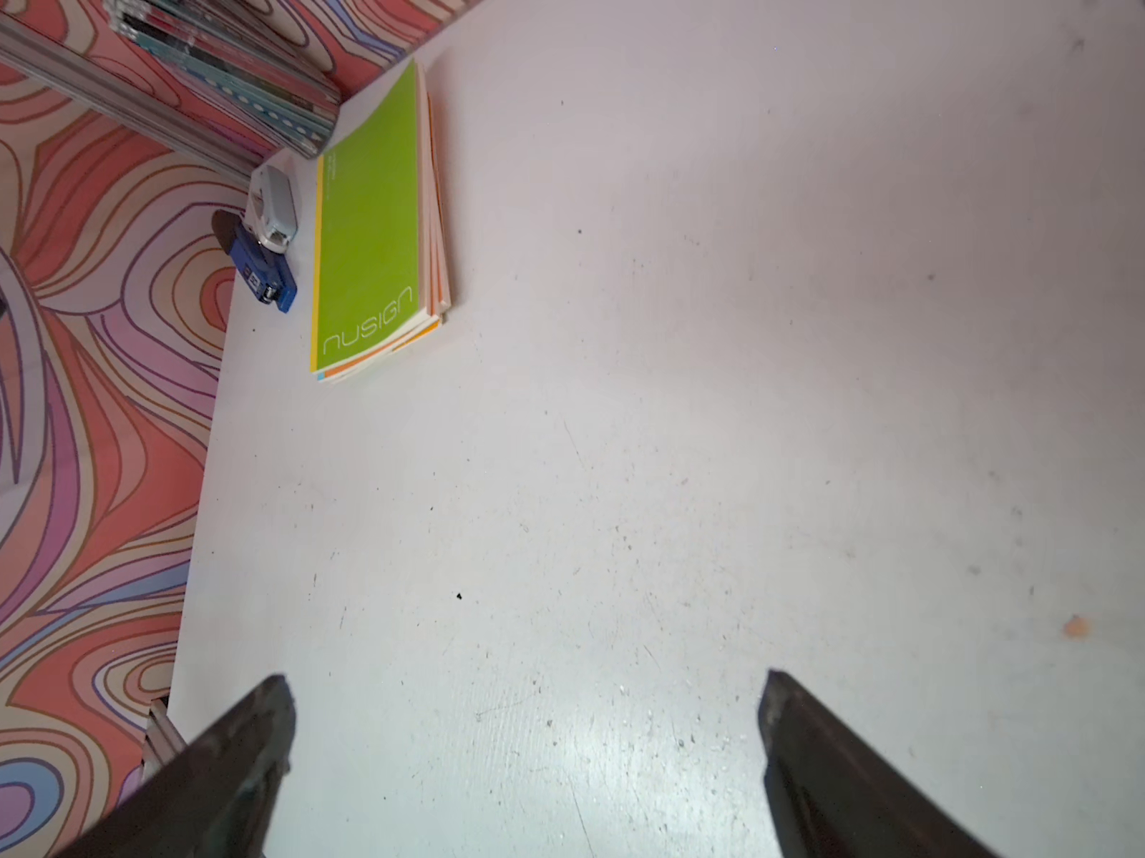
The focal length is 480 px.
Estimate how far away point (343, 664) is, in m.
0.40
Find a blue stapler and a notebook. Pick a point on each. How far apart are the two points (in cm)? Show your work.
Blue stapler: pixel (263, 266), depth ≈ 55.0 cm
Notebook: pixel (383, 299), depth ≈ 38.0 cm
Difference in the image plane ≈ 20.5 cm
Depth difference = 55.0 - 38.0 = 17.0 cm
Total distance = sqrt(difference in the image plane^2 + depth difference^2) = sqrt(20.5^2 + 17.0^2) = 26.6 cm
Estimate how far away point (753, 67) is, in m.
0.24
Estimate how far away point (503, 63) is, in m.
0.37
